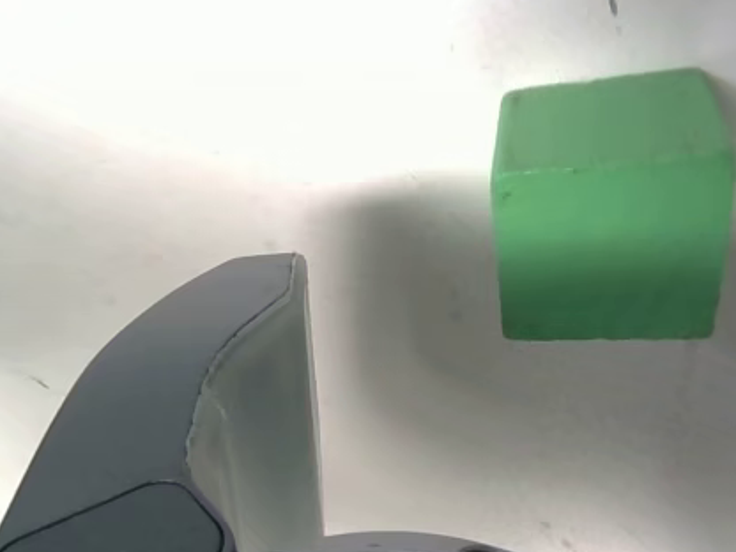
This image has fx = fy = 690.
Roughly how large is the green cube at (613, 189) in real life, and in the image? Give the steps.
Actual size ≈ 5.5 cm
Opposite edges: (612, 79), (615, 339)
Size in pixels = √((615 - 612)² + (339 - 79)²) = 260 px
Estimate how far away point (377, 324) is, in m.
0.206
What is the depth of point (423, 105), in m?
0.161
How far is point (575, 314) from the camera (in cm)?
13.7
